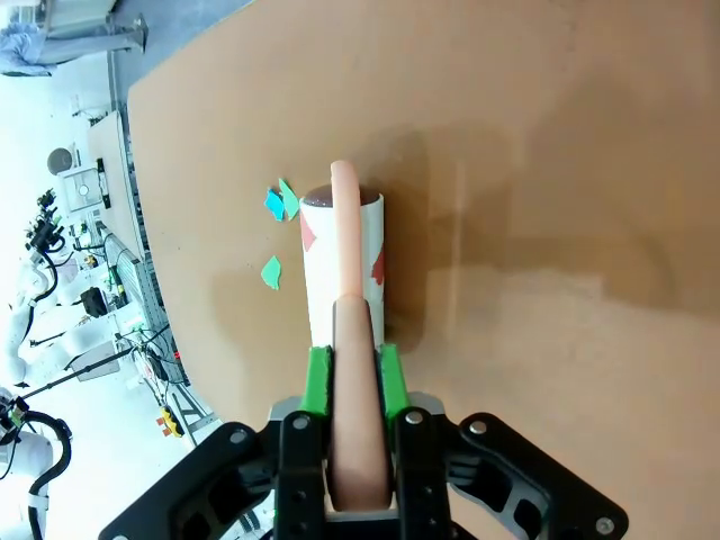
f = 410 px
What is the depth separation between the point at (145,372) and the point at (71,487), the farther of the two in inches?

The point at (71,487) is farther by 13.9 inches.

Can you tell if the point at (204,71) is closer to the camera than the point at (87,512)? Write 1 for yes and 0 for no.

1

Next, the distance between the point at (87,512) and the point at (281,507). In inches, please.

Just about 142.4 inches.

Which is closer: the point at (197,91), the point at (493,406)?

The point at (493,406) sits closer.

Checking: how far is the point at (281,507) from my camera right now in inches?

I'd estimate 3.2 inches.

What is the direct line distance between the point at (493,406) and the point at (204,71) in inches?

It's about 14.4 inches.

